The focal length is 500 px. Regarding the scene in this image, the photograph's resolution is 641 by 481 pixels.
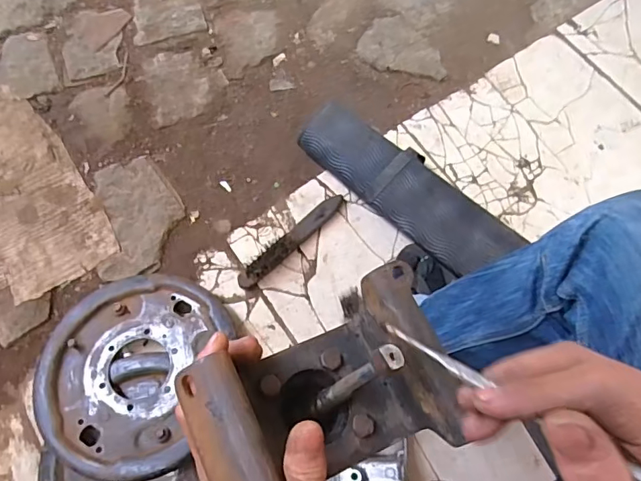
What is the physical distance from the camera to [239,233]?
2.851 ft

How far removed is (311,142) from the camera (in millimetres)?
868

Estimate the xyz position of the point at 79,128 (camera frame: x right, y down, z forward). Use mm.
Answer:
(-453, -210, 904)

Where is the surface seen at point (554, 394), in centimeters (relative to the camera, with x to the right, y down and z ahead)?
(8.8, 5.8, 19.4)

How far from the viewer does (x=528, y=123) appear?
3.209ft

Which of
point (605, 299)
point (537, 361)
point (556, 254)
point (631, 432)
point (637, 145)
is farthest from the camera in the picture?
point (637, 145)

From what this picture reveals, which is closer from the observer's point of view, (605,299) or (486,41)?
(605,299)

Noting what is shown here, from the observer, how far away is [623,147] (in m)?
0.97

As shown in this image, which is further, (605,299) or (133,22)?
(133,22)

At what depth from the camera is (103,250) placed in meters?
0.81

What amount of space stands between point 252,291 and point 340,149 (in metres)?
0.28

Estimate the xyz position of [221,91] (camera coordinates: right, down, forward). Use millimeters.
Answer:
(-194, -292, 961)

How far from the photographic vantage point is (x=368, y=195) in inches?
33.01

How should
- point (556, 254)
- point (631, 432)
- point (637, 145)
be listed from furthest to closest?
1. point (637, 145)
2. point (556, 254)
3. point (631, 432)

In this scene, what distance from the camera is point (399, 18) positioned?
1.02m

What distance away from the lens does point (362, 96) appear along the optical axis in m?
0.97

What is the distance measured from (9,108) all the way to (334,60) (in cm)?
62.9

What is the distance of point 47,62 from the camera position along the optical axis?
93.9 cm

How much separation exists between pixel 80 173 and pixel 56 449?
1.524ft

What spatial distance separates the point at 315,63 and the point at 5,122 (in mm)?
598

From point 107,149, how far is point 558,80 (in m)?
0.88

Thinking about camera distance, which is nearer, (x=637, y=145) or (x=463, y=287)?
(x=463, y=287)

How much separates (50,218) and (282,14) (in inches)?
24.00
